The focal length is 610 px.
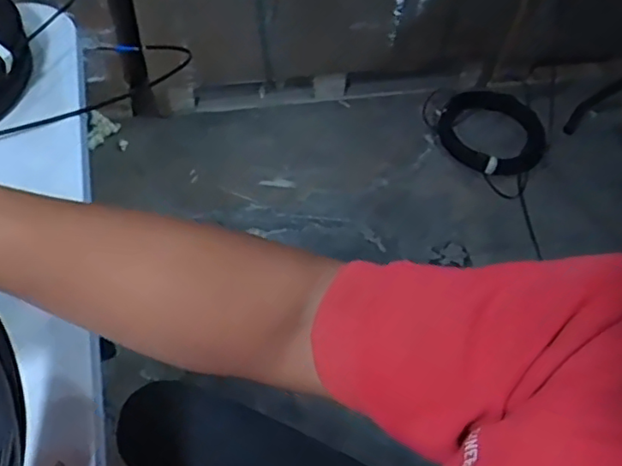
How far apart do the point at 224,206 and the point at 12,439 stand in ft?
3.768

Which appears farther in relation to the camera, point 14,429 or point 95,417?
point 95,417

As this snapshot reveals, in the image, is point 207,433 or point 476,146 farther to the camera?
point 476,146

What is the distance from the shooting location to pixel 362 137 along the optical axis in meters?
1.673

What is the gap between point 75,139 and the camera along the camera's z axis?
26.98 inches

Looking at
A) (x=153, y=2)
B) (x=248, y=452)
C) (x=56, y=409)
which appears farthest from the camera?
(x=153, y=2)

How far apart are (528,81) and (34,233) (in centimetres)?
169.7

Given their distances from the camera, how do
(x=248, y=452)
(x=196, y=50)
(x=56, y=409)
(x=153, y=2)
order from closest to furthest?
(x=56, y=409), (x=248, y=452), (x=153, y=2), (x=196, y=50)

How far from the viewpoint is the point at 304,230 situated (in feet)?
4.842

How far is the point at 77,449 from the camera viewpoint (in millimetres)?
492

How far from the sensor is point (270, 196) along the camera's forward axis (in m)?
1.559

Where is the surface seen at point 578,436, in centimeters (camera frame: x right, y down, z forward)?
(10.9, 8.3, 24.9)

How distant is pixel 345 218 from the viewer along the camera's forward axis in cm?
151.4

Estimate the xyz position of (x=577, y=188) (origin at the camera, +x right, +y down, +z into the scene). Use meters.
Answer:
(0.652, -0.110, 1.498)

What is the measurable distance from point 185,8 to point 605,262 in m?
1.353

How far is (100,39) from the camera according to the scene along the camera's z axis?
147.7 cm

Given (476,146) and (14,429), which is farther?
(476,146)

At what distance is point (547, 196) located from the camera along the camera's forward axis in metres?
1.509

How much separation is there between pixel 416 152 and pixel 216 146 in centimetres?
53.2

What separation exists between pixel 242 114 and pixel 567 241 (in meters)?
0.931

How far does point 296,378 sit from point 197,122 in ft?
4.509

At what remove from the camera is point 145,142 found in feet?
5.043

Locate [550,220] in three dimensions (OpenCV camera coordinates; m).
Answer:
(0.579, -0.030, 1.483)
